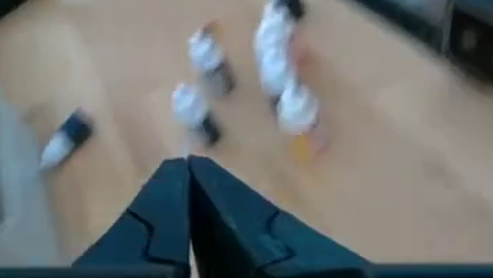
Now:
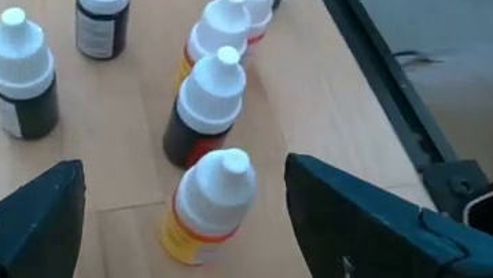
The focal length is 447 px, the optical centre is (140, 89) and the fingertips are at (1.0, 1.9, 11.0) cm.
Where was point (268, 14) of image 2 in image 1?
[287, 24]
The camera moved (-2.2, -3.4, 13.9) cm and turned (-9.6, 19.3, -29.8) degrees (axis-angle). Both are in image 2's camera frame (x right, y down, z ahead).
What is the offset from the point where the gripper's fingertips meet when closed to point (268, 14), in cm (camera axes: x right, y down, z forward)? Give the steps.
In image 1: (287, 24)
Lens distortion: small
With the camera's turn undone = (287, 24) rotated by (9.6, -19.3, 29.8) degrees = (170, -3)
Disparity in x = 170 - 268 = -98 px
Pixels from centre = 170 - 140 = 30 px
Depth = (focal length * move right - pixels from centre * move ahead) / disparity = (447 * (-2.2) - 30 * 13.9) / (-98) = (-983.4 - 417) / (-98) = -1400.4 / (-98) = 14.3 cm
Right of the camera = (x - centre x) * depth / focal length = (268 - 140) * 14.3 / 447 = 4.1 cm
Down from the camera = (y - centre y) * depth / focal length = (14 - 89) * 14.3 / 447 = -2.4 cm
From the fingertips = (right, down, depth) - fingertips = (4.1, -2.4, 14.3) - (1.0, 1.9, 11.0) = (3.1, -4.3, 3.3) cm
Between the fingers? no
